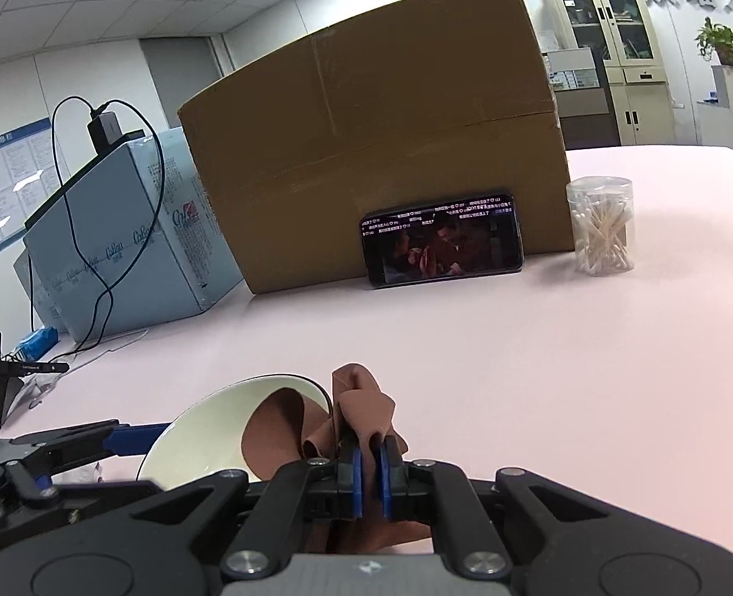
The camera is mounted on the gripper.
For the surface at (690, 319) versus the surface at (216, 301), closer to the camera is the surface at (690, 319).
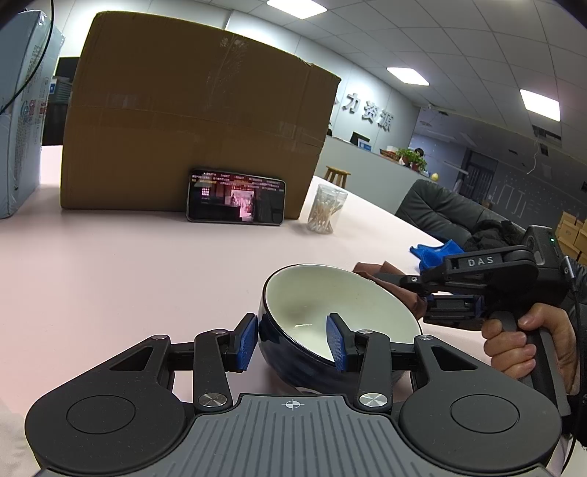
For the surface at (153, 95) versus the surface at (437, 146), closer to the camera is the surface at (153, 95).
